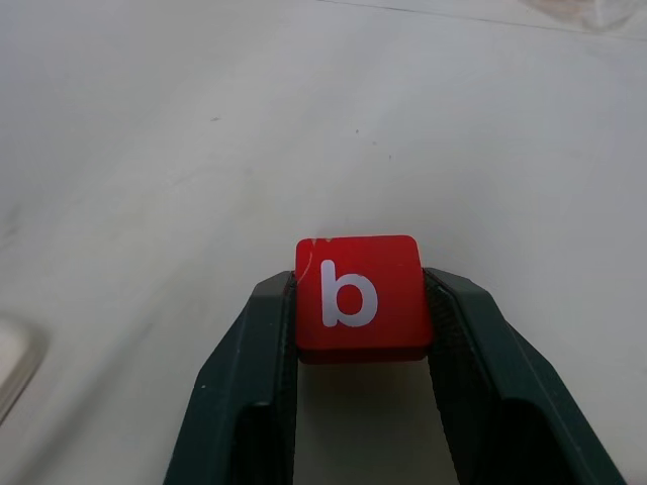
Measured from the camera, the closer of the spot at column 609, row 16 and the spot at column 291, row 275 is the spot at column 291, row 275.
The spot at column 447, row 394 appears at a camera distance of 2.9 inches.
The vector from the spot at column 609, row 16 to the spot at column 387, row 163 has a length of 6.4 inches.
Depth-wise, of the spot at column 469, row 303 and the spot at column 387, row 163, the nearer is the spot at column 469, row 303.
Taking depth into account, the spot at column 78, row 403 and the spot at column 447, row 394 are 3.3 inches apart.
